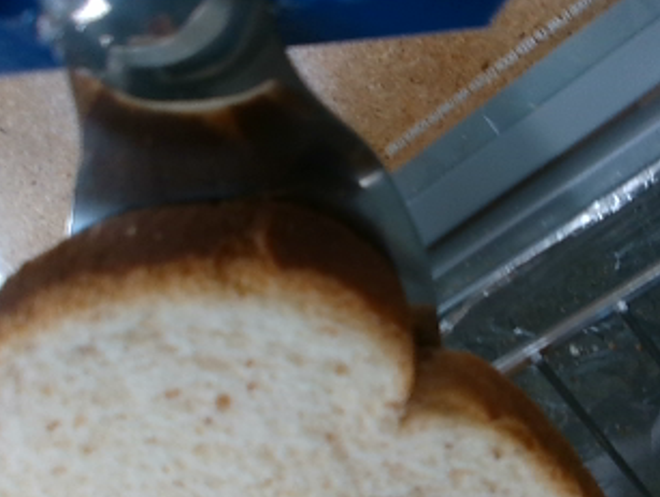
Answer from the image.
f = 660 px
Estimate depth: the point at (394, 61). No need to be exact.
23 cm
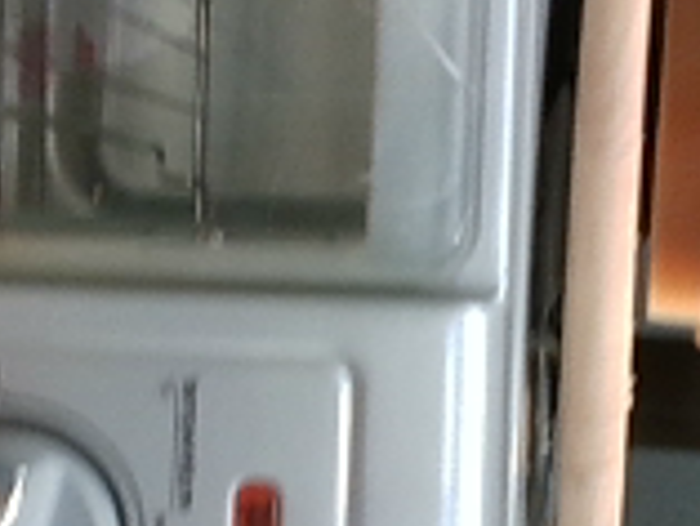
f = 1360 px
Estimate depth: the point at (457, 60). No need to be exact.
22 cm
